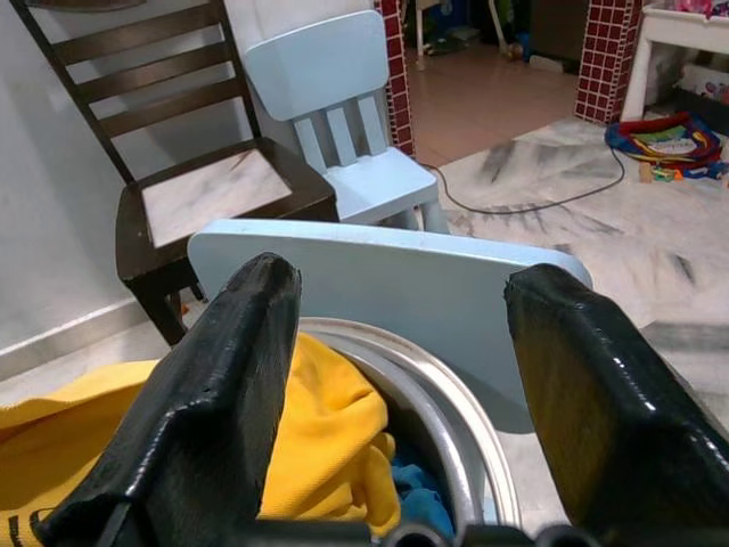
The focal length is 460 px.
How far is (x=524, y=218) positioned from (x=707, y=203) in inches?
19.21

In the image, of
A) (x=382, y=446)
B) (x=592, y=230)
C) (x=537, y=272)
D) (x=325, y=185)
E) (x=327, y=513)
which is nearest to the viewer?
(x=537, y=272)

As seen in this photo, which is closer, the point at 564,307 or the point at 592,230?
the point at 564,307

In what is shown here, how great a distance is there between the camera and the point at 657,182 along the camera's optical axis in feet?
4.547

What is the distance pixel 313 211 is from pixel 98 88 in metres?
0.534

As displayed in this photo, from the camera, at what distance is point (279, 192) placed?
35.25 inches

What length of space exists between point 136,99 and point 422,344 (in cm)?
93.9

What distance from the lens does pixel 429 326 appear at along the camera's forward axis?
39.1 cm

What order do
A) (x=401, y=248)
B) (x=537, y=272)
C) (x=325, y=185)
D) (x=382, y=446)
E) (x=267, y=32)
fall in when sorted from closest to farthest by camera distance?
1. (x=537, y=272)
2. (x=382, y=446)
3. (x=401, y=248)
4. (x=325, y=185)
5. (x=267, y=32)

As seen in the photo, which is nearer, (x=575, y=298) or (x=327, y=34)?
(x=575, y=298)

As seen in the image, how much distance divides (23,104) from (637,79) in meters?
1.779

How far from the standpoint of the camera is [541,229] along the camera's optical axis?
1.316 m

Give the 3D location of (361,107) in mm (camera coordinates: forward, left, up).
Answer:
(1194, 9, 418)

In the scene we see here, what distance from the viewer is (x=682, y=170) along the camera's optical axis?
1.405 m

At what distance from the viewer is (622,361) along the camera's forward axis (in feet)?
0.208

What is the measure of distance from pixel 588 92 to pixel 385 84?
0.904 metres

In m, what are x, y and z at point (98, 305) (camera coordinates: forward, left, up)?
(1.227, 0.710, -0.096)

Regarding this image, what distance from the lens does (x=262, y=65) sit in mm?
1070

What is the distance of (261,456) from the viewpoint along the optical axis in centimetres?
7.3

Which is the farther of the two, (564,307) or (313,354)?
(313,354)

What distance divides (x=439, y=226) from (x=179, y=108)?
0.653 meters

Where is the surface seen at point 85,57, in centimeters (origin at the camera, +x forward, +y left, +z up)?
(92.4, 56.0, 42.5)

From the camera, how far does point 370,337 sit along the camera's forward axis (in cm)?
38.5
